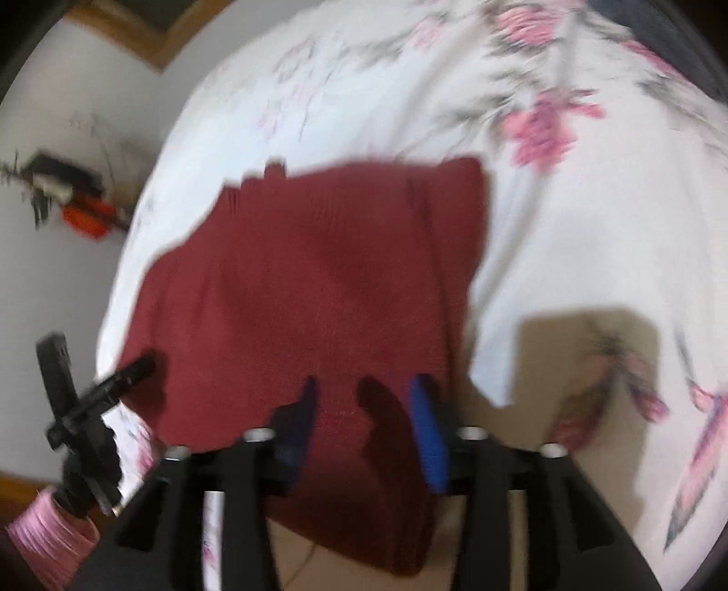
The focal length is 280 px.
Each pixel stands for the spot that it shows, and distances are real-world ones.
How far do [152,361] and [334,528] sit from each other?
0.272 m

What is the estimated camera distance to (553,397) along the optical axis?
0.379 ft

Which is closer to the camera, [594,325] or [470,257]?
[594,325]

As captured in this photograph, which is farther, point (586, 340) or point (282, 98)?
point (282, 98)

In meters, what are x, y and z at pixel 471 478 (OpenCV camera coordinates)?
(0.029, 0.045, 0.062)

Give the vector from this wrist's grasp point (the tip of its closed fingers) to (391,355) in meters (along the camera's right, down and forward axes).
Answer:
(0.015, -0.010, 0.033)

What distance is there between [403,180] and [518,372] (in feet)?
0.505

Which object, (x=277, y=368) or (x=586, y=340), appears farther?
(x=277, y=368)

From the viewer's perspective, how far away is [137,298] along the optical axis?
0.343 metres

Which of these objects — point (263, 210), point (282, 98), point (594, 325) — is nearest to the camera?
point (594, 325)

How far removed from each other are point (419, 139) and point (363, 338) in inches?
6.86

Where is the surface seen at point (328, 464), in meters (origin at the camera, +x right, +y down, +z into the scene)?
(-0.023, 0.096, 0.156)

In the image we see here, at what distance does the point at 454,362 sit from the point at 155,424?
1.041 ft

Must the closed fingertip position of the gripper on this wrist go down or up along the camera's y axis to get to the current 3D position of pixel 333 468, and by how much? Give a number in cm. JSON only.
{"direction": "down", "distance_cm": 6.1}

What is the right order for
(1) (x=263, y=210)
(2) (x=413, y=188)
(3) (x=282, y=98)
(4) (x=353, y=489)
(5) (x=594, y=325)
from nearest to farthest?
(5) (x=594, y=325)
(4) (x=353, y=489)
(2) (x=413, y=188)
(1) (x=263, y=210)
(3) (x=282, y=98)

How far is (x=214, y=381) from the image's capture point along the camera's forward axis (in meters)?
0.225

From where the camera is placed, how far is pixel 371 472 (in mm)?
143

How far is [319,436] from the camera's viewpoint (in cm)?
16.4

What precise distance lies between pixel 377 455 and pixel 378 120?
284mm

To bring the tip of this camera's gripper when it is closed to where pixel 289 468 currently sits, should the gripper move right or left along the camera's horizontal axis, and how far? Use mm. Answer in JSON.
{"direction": "left", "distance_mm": 23}

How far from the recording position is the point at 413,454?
0.449 feet

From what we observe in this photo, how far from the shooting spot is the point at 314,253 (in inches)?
8.53

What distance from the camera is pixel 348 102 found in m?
0.279

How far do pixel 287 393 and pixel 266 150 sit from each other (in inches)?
13.58

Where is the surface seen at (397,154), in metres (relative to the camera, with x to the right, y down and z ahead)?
(0.028, -0.133, 0.212)

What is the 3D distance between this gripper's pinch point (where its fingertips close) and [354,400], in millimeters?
38

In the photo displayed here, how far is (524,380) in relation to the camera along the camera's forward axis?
126mm
